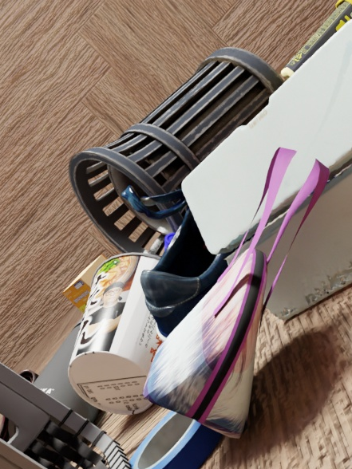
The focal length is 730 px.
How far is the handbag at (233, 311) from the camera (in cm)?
45.3
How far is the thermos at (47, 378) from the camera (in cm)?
88.6
